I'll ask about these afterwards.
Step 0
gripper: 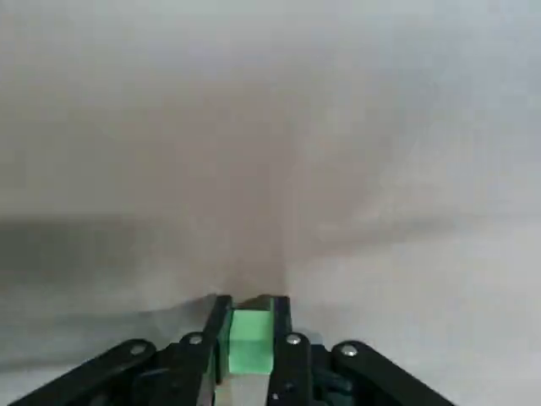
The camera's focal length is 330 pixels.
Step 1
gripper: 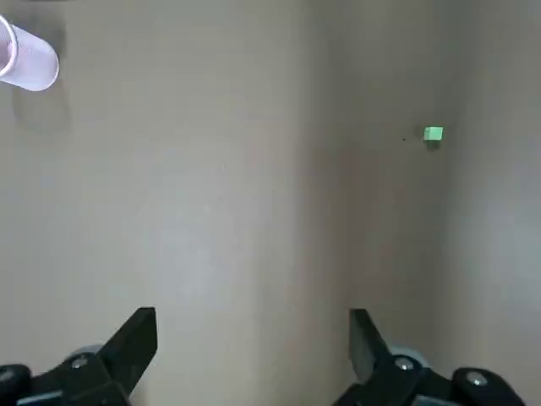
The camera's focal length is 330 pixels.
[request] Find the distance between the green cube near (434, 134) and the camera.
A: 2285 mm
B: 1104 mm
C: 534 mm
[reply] C
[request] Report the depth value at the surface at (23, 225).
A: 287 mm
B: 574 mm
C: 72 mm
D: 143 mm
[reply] B
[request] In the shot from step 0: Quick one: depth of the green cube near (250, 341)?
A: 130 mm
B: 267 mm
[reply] A
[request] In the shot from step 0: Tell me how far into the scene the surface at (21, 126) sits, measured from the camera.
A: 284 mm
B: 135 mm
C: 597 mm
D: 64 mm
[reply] B
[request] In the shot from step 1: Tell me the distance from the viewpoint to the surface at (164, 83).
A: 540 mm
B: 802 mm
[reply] A
